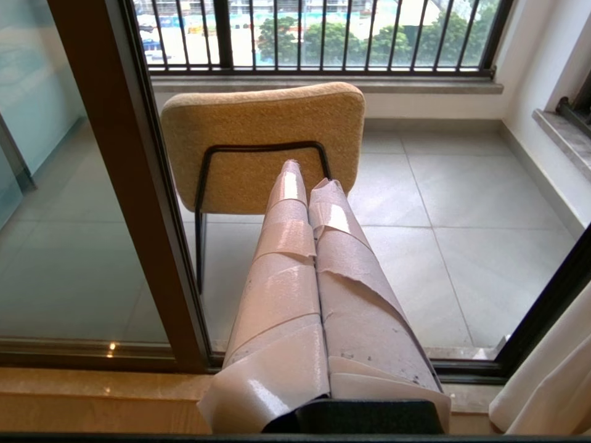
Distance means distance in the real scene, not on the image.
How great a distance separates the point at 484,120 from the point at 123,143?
235.4 cm

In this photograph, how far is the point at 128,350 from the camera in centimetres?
126.9

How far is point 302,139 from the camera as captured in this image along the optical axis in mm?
1143

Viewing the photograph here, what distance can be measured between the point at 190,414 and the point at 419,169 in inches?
66.65

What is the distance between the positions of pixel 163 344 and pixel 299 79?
173.5 cm

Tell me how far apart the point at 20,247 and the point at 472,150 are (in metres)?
2.27

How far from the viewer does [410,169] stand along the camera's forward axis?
2.24 m

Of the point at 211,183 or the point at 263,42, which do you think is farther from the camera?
the point at 263,42

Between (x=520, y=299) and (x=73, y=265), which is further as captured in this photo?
(x=520, y=299)

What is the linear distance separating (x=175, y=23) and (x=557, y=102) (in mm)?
2081

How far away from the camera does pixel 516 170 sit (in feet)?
7.30

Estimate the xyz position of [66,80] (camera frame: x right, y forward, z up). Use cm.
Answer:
(-38.7, 65.5, 23.9)

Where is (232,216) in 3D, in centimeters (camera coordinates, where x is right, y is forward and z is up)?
(-31.8, 197.9, 2.2)

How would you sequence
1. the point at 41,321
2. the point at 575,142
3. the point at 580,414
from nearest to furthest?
the point at 580,414 → the point at 41,321 → the point at 575,142

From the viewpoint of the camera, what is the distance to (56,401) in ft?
3.98

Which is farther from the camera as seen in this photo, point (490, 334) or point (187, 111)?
point (490, 334)

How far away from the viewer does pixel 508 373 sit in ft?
4.29

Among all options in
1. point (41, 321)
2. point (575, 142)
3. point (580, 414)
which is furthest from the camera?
point (575, 142)

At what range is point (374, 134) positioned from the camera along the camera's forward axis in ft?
8.15

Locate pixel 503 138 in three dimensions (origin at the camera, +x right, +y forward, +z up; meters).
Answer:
(1.230, 2.454, 0.493)

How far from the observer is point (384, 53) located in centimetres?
242.4

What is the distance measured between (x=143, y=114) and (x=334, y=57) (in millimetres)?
1981

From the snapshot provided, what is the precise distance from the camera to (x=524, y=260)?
175.1cm
